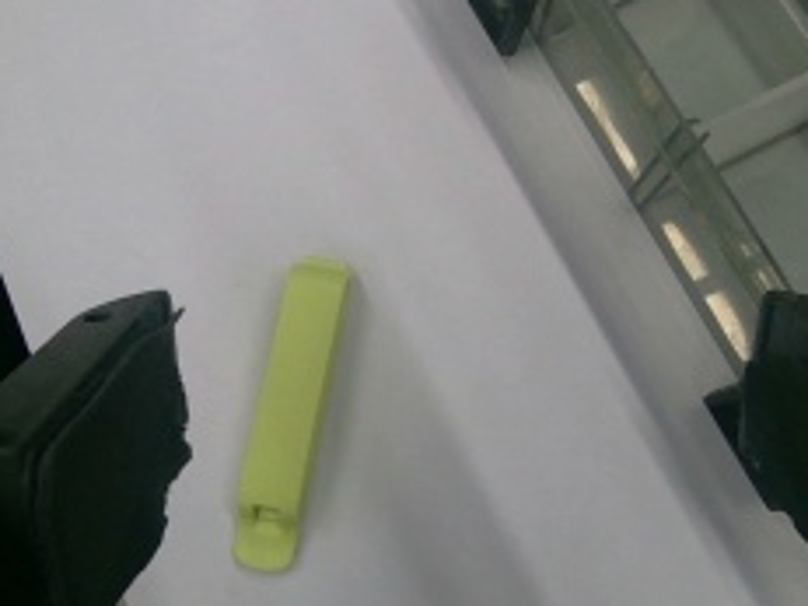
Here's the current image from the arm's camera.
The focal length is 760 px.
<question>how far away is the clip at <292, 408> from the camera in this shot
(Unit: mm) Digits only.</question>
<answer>160</answer>
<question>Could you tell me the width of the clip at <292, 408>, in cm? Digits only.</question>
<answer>1.3</answer>
